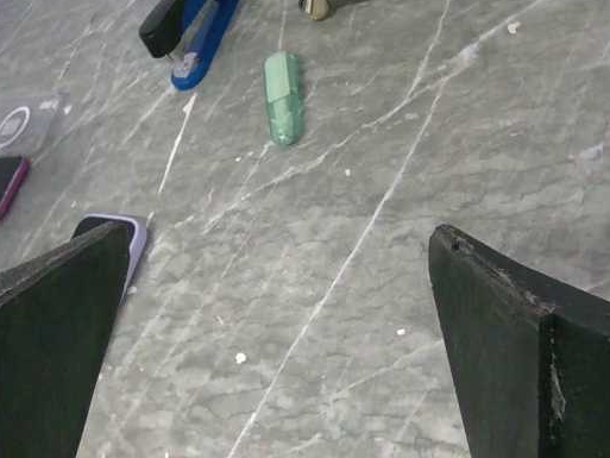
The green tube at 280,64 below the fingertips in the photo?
No.
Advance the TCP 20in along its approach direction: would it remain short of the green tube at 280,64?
No.
